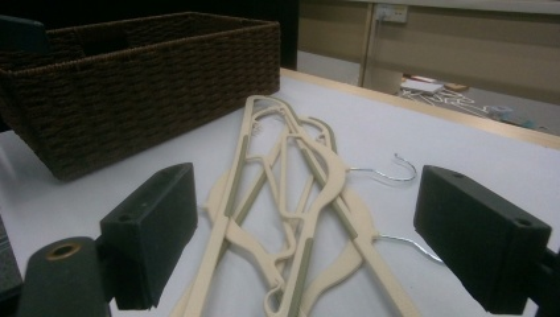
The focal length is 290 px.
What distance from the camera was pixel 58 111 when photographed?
0.292 metres

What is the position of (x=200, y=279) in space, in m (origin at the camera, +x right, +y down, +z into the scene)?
(-0.060, 0.092, 0.217)

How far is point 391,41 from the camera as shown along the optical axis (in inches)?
62.41

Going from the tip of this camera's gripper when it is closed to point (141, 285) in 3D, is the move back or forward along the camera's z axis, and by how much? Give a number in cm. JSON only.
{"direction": "back", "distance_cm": 4.6}

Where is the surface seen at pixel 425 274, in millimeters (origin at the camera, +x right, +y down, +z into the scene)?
(112, 88, 218)

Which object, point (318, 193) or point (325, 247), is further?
point (318, 193)

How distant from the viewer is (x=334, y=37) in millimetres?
1812

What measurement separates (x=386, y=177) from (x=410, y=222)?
0.067 metres

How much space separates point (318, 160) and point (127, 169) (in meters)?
0.229

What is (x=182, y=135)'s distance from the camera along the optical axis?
0.405m

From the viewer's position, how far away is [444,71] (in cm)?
146.3

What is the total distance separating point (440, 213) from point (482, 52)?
1599 mm

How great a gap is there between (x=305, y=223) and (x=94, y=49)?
1.652ft

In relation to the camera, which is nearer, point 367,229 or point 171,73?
point 367,229

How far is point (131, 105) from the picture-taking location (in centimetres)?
34.1

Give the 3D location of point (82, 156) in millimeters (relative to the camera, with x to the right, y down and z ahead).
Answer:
(-222, -2, 321)

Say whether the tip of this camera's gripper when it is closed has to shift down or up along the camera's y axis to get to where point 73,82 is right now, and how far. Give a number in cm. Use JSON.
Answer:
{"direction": "up", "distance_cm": 8.4}

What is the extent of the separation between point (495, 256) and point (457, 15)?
1.626m

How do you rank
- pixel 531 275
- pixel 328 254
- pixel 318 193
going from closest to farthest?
pixel 531 275 < pixel 328 254 < pixel 318 193

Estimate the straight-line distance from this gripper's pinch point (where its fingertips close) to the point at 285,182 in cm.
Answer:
20.1

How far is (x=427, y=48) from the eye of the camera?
4.834 feet

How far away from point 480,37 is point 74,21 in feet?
5.050

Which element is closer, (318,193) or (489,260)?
(489,260)

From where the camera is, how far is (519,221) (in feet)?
0.209

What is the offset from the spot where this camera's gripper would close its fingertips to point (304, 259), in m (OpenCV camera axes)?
(0.011, 0.074, 0.117)

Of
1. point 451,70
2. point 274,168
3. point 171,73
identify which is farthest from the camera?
point 451,70

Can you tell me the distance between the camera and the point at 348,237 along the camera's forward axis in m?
0.250
